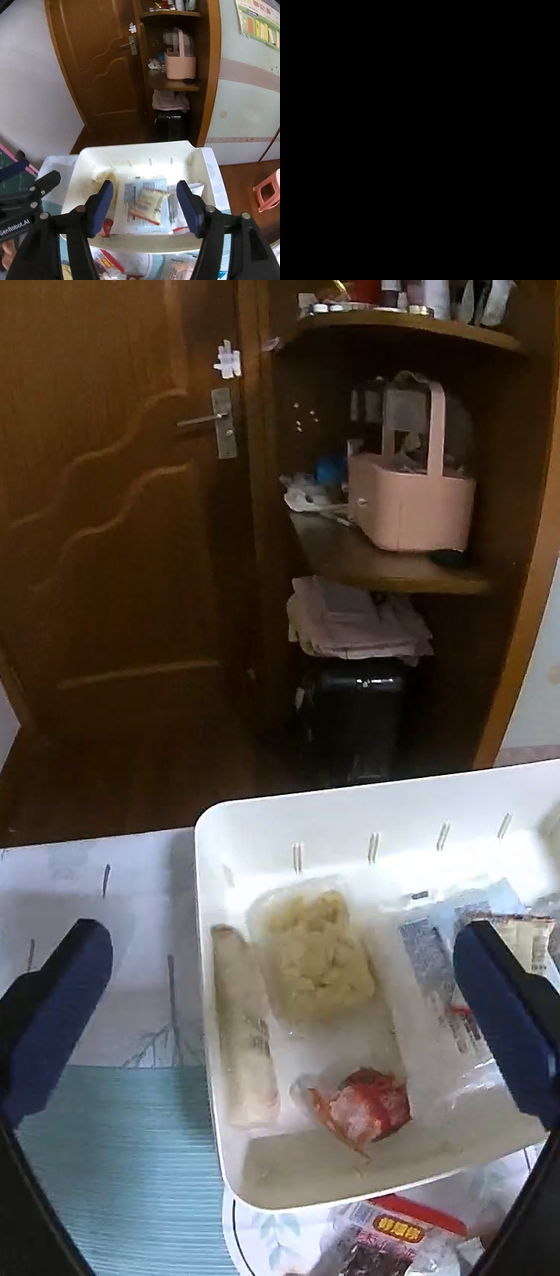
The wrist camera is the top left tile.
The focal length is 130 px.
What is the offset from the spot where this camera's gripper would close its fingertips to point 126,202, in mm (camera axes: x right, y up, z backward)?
(-37, -96, -147)

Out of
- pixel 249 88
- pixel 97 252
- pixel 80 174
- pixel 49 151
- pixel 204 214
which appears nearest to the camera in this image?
pixel 204 214

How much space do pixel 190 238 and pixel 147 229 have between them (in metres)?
0.098

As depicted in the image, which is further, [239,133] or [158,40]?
[158,40]

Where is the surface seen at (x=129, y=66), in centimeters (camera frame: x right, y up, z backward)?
(-10.6, 69.0, -109.4)

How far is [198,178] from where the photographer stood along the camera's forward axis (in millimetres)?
280

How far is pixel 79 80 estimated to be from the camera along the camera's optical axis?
121.2 centimetres

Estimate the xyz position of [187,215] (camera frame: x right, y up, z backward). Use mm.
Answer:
(33, -53, -76)

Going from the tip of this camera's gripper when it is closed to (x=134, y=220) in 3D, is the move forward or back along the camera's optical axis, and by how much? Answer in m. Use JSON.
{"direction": "forward", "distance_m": 0.114}

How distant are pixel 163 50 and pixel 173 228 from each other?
47.19 inches

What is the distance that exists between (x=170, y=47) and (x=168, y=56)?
1.411 feet

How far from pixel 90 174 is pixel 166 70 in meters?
0.692

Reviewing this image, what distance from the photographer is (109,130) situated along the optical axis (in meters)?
1.601

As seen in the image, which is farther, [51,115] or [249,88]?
[51,115]

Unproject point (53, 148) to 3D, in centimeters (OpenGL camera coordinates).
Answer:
(-83.4, -7.1, -107.2)

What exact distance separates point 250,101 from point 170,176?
692 mm

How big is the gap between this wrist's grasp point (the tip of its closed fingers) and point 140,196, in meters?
0.171

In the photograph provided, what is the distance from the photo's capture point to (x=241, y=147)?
83.0 cm

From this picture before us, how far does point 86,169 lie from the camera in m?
0.339

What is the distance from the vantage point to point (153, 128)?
143.6 cm

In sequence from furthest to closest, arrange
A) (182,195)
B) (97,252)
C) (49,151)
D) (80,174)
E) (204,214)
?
(49,151) > (80,174) > (97,252) > (182,195) > (204,214)

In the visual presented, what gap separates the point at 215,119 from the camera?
688 mm

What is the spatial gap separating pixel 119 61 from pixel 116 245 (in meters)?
1.292

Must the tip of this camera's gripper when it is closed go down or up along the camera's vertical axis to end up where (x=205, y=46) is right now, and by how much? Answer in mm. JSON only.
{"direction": "up", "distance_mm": 487}

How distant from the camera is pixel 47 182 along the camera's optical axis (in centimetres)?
11.0

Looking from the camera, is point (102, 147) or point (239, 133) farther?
point (239, 133)

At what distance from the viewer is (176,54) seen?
0.673m
